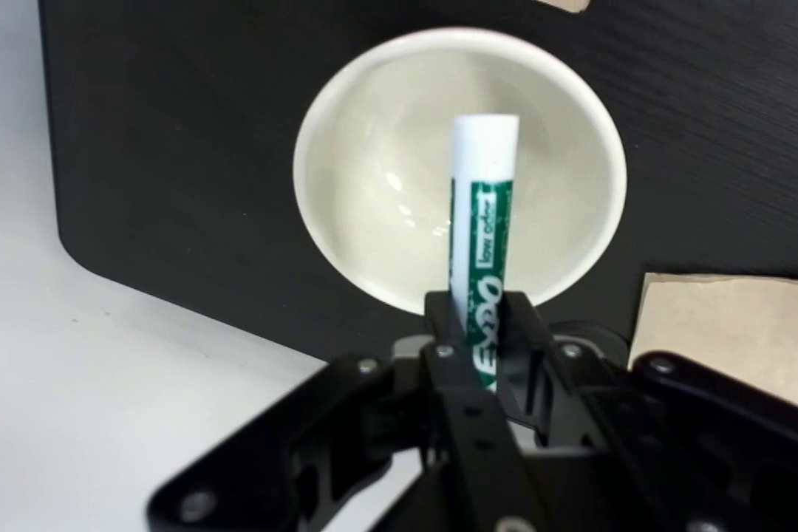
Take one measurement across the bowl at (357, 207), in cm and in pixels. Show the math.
True size ≈ 12.2 cm
Edges: (293, 183), (624, 155)
Size in pixels = sqrt((624 - 293)^2 + (183 - 155)^2) = 332 px
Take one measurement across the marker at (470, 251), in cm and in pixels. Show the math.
True size ≈ 1.6 cm
Edges: (450, 250), (506, 253)
Size in pixels = sqrt((506 - 450)^2 + (253 - 250)^2) = 56 px
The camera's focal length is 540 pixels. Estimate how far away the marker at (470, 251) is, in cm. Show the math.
Depth = focal length * true size / size in pixels = 540 * 1.6 / 56 = 15.4 cm
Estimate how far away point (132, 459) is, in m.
0.408
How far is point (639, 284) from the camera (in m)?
0.293
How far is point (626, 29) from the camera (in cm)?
21.9
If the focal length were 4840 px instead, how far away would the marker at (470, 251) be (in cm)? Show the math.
Depth = focal length * true size / size in pixels = 4840 * 1.6 / 56 = 138.3 cm
